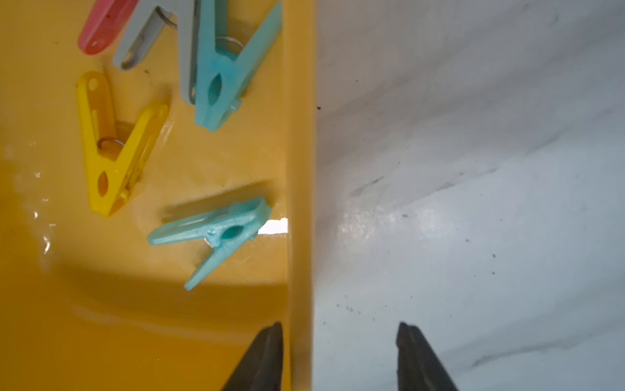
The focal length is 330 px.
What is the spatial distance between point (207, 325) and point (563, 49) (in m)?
0.193

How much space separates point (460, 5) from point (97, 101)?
0.140m

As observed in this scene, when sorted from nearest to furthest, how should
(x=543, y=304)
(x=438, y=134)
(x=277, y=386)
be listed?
1. (x=277, y=386)
2. (x=438, y=134)
3. (x=543, y=304)

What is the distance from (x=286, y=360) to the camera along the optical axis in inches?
4.30

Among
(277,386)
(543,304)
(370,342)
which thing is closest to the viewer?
(277,386)

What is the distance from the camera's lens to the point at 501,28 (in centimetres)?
10.3

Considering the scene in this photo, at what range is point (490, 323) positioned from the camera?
15.5 cm

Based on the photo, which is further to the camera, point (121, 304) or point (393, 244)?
point (121, 304)

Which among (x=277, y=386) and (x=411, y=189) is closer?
(x=277, y=386)

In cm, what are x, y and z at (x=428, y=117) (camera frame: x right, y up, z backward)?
(4.5, 2.8, -12.1)

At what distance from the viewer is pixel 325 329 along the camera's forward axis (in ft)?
0.582

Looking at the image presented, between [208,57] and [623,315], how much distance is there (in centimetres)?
20.0

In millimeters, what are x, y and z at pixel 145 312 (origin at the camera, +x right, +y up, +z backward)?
(-85, -55, -186)

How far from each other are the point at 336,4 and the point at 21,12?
0.123 metres

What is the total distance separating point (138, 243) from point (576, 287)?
0.202 metres

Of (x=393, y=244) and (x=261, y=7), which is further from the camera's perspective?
(x=393, y=244)

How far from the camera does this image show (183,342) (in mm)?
181

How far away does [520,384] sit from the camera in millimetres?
167

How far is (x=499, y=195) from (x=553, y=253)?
3.6 cm

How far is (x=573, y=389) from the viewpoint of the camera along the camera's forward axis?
0.532ft

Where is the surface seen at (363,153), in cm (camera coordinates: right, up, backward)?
(2.2, 1.6, -13.3)

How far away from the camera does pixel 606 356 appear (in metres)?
0.151

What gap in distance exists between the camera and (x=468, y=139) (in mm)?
121
